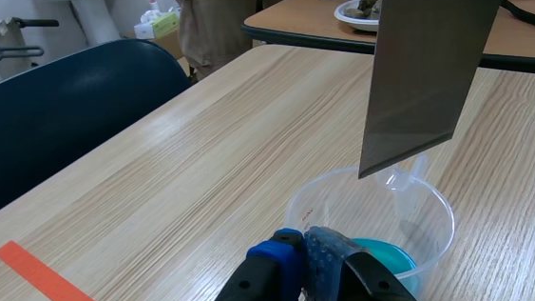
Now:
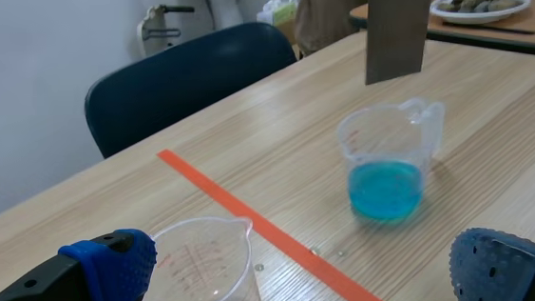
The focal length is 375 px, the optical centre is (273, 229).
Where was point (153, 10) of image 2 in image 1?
[4, 25]
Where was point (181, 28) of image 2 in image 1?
[43, 45]
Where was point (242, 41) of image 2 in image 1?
[113, 65]
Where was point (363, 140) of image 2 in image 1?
[319, 221]
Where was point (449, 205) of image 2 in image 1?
[456, 300]
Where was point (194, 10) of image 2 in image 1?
[58, 23]
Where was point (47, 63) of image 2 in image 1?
out of view
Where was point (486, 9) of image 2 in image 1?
hidden
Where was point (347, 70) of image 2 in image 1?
[257, 95]
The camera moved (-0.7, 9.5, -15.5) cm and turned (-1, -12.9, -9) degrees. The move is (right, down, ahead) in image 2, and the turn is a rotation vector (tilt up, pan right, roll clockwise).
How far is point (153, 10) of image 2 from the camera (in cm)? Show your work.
Match in image 1: (4, 25)
Lens distortion: small
With the camera's turn undone = (4, 25) rotated by (1, 12.9, 9) degrees = (144, 10)
Shift in x = 144 − 153 = -9 px, too small to triangulate
Depth ≈ 212.6 cm
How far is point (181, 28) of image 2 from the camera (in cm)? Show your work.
Match in image 1: (43, 45)
Lens distortion: small
With the camera's turn undone = (43, 45) rotated by (1, 12.9, 9) degrees = (173, 30)
Shift in x = 173 − 181 = -8 px, too small to triangulate
Depth ≈ 236.1 cm
